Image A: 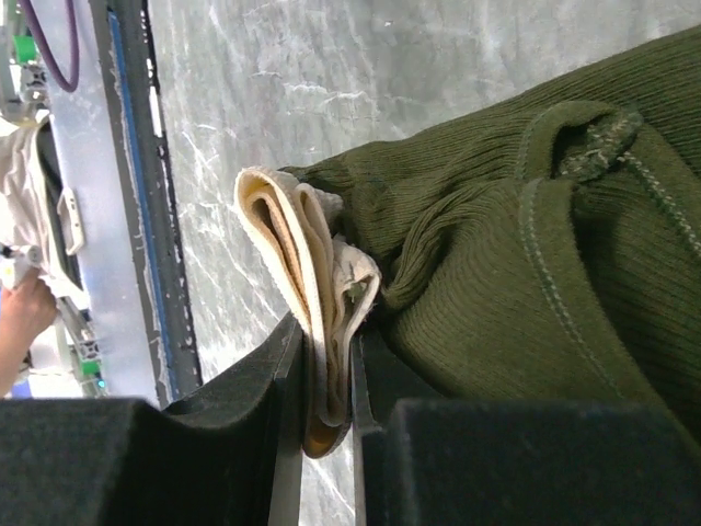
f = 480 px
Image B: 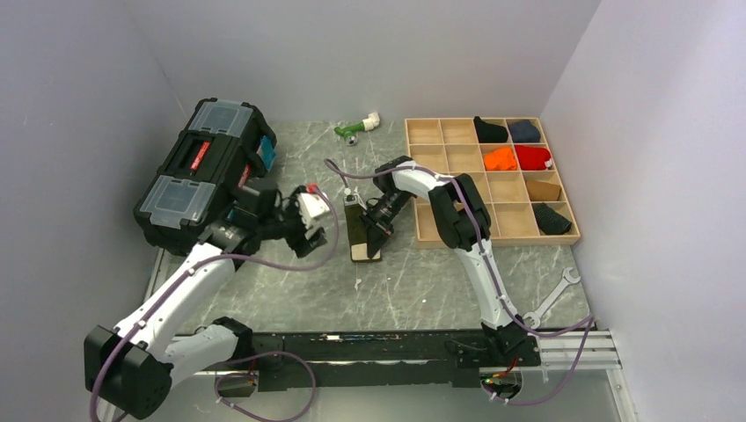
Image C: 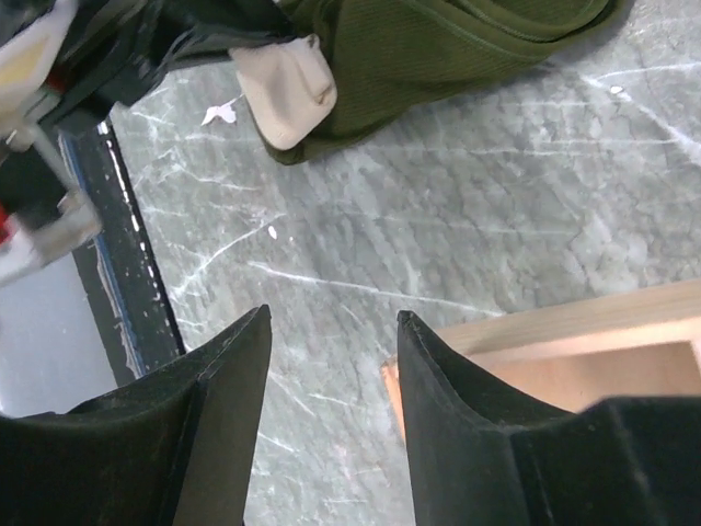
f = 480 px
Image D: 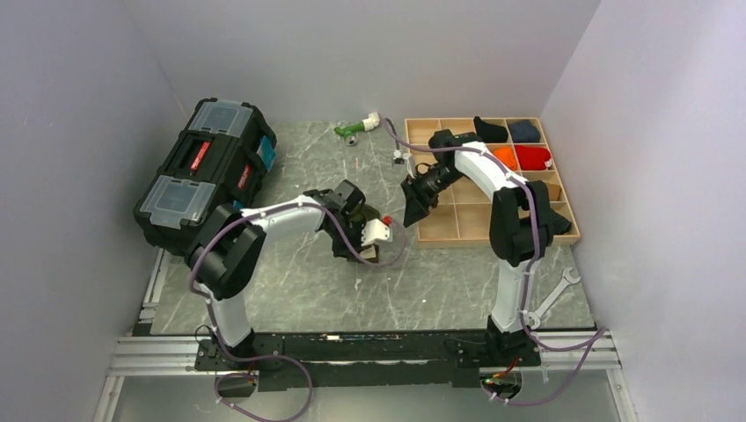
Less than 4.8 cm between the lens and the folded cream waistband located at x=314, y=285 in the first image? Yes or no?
No
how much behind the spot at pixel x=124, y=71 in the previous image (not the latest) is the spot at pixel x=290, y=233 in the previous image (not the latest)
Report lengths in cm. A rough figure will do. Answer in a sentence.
From the camera, the spot at pixel x=290, y=233 in the previous image (not the latest) is more distant than the spot at pixel x=124, y=71 in the previous image (not the latest) by 14 cm.
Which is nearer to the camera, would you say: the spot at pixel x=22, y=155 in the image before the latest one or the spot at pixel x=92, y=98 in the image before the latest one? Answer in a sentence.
Weighing the spot at pixel x=22, y=155 in the image before the latest one against the spot at pixel x=92, y=98 in the image before the latest one for camera distance, the nearer is the spot at pixel x=22, y=155 in the image before the latest one.
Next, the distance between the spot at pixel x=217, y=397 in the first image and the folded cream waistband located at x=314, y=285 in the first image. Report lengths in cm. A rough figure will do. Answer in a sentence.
The segment joining the spot at pixel x=217, y=397 in the first image and the folded cream waistband located at x=314, y=285 in the first image has a length of 4 cm.
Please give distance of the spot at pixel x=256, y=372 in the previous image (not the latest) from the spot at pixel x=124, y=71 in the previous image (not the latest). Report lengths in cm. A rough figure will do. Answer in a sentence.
distance from the spot at pixel x=256, y=372 in the previous image (not the latest) to the spot at pixel x=124, y=71 in the previous image (not the latest) is roughly 10 cm
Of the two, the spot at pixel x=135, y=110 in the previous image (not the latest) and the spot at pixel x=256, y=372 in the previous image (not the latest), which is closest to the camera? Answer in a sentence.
When the spot at pixel x=135, y=110 in the previous image (not the latest) and the spot at pixel x=256, y=372 in the previous image (not the latest) are compared by distance to the camera, the closer is the spot at pixel x=256, y=372 in the previous image (not the latest).
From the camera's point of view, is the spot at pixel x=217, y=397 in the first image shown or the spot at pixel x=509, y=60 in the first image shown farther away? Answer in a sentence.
For the spot at pixel x=509, y=60 in the first image shown versus the spot at pixel x=217, y=397 in the first image shown, the deeper object is the spot at pixel x=509, y=60 in the first image shown.
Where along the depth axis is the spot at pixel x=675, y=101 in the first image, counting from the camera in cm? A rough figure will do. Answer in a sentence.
The z-distance from the camera to the spot at pixel x=675, y=101 in the first image is 7 cm.
